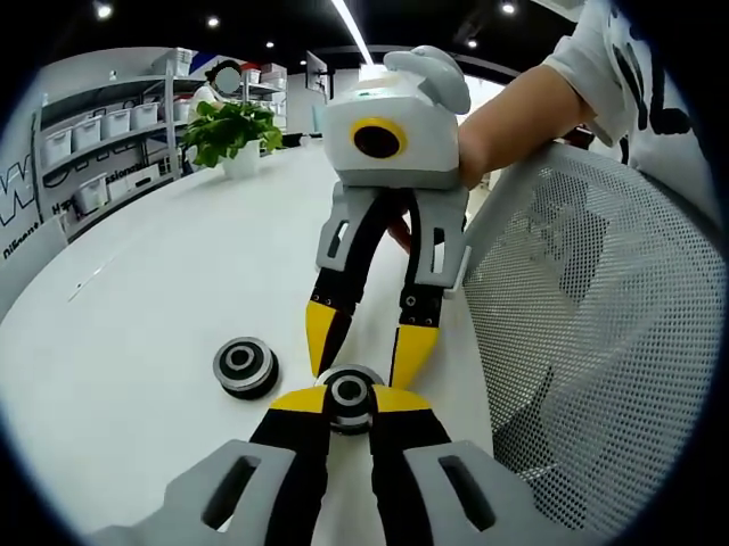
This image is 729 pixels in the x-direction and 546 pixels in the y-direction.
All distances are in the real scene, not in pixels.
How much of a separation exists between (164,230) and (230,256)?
0.255 metres

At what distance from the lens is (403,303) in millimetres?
129

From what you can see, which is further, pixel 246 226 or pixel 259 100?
pixel 259 100

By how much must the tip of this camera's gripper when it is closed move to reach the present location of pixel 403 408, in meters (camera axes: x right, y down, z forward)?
(0.014, -0.006, -0.032)

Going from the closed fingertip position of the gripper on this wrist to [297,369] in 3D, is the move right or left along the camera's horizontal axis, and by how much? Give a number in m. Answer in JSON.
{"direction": "left", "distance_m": 0.047}

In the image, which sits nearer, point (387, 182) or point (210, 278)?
point (387, 182)

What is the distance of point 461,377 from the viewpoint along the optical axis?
0.493 ft

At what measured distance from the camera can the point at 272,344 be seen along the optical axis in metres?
0.170

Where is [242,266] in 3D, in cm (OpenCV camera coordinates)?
(-13.6, -1.2, 25.4)

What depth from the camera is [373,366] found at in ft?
0.520

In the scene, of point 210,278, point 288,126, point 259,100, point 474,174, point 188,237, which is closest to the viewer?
point 474,174

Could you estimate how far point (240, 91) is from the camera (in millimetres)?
2405

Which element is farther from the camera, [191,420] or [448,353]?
[448,353]

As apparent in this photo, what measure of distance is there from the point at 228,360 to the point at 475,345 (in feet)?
0.597

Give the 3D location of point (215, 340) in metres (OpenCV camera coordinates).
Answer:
(-0.118, 0.052, 0.166)

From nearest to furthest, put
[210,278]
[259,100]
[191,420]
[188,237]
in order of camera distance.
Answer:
1. [191,420]
2. [210,278]
3. [188,237]
4. [259,100]

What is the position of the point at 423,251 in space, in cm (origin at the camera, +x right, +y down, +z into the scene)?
(3.5, -1.4, 13.1)

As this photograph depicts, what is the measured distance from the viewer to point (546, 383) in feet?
0.413

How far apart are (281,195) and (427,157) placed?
44.9cm

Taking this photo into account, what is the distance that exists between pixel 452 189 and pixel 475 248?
17.4cm

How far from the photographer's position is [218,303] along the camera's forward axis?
202 millimetres

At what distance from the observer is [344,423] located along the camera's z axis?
0.109 meters

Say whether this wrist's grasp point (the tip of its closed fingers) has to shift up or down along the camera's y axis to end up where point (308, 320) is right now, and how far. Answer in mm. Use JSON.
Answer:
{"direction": "up", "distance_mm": 31}

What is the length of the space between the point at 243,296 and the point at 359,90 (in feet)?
0.651

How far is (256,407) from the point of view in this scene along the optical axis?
12.6 cm

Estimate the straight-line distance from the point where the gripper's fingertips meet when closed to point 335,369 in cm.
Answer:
2.8

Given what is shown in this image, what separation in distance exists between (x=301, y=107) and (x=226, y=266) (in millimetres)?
5294
